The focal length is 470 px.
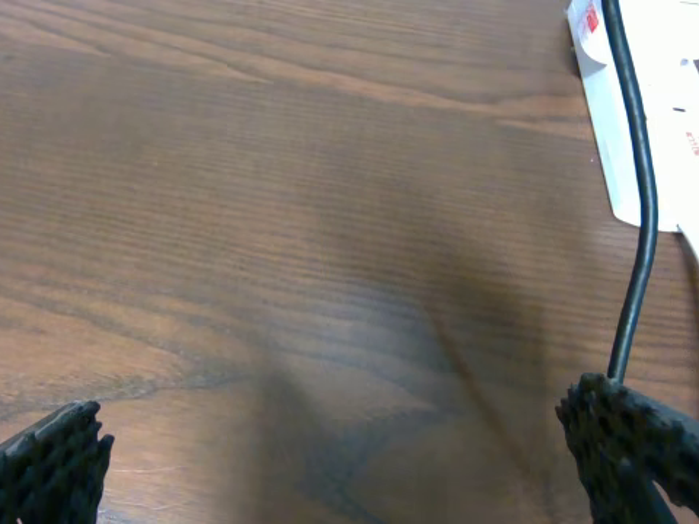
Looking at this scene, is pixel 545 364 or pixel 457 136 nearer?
pixel 545 364

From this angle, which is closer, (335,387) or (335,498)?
(335,498)

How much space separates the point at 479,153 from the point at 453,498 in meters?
0.181

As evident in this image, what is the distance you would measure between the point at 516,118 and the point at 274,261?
0.582 feet

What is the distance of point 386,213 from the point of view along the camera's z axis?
241 mm

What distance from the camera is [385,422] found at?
0.610 feet

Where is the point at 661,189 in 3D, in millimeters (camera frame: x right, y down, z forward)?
(154, -36, 244)

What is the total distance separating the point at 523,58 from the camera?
0.327 metres

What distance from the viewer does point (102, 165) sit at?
234 mm

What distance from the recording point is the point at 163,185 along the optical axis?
232 millimetres

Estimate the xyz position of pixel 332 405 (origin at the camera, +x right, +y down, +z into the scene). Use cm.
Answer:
(-0.7, 5.7, 18.7)

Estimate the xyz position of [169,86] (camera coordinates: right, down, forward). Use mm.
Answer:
(-106, -103, 270)

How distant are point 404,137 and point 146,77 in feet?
0.514

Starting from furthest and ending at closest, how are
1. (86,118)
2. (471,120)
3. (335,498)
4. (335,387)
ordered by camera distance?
(471,120)
(86,118)
(335,387)
(335,498)

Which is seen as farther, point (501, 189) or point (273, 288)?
point (501, 189)

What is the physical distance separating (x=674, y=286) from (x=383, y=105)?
7.04 inches

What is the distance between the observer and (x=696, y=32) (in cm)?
27.1

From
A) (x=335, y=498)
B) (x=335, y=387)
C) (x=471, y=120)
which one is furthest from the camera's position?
(x=471, y=120)

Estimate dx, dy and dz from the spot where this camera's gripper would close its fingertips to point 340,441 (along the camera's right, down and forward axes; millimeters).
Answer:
(3, 34, 85)

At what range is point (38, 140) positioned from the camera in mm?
237

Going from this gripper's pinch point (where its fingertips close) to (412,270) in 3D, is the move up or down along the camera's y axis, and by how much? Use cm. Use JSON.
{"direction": "up", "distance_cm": 3.1}

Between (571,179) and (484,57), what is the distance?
0.110m

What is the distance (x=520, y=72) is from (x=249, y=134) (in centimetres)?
18.7

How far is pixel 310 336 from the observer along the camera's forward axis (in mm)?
201

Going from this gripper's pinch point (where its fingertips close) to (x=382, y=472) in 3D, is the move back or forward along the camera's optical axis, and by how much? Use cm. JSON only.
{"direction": "forward", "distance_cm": 8.1}

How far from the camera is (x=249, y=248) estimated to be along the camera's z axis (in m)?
0.219

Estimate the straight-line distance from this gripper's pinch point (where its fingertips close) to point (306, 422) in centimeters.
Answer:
9.2
